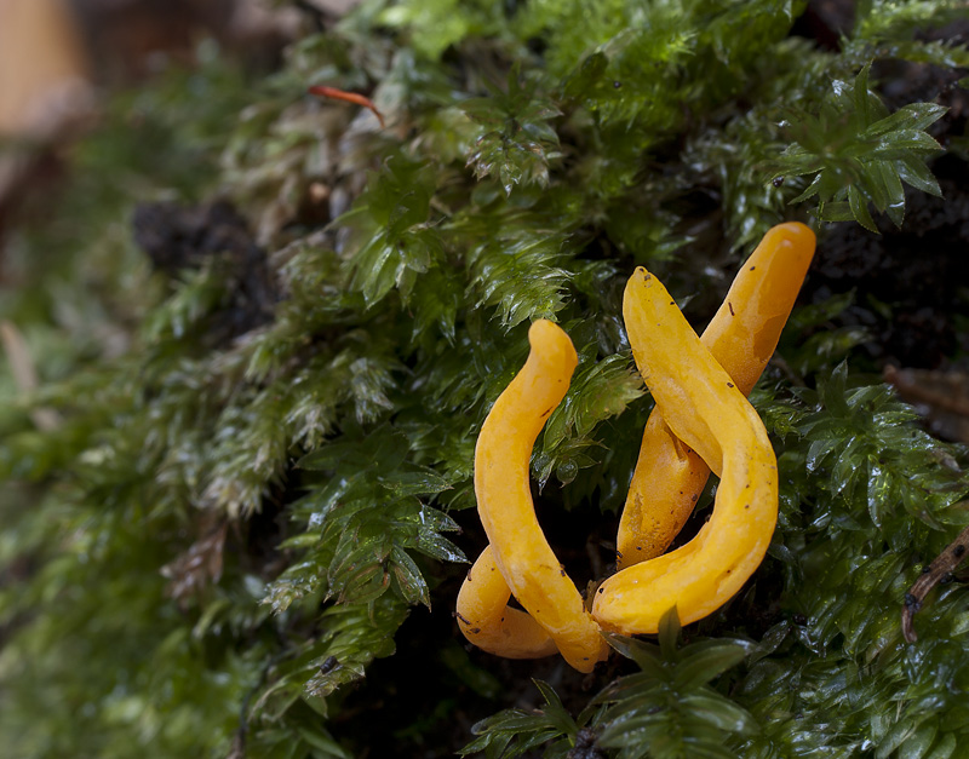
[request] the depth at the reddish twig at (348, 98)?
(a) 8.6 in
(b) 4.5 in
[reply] b
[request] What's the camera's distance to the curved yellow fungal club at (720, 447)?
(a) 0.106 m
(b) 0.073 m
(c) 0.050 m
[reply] b
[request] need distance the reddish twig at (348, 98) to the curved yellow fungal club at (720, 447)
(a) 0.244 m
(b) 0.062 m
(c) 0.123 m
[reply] b
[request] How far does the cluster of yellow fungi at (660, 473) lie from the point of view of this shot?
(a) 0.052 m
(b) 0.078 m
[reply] b
